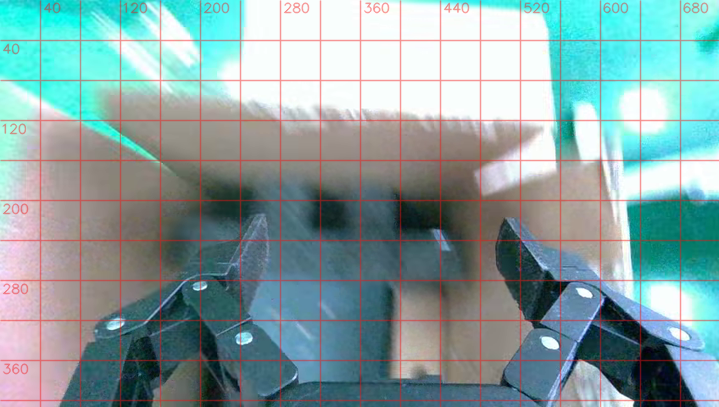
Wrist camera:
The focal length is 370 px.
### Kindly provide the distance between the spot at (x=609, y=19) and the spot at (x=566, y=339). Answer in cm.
53.8 cm.

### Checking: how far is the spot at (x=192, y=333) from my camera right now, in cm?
9.9 cm.

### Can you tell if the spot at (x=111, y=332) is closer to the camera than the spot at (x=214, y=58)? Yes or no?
Yes.

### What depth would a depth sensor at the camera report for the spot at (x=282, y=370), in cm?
7.4 cm.

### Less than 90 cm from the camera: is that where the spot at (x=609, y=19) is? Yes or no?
Yes.

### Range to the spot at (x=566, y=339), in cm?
8.3 cm.

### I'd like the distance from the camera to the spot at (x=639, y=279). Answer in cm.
44.9 cm.

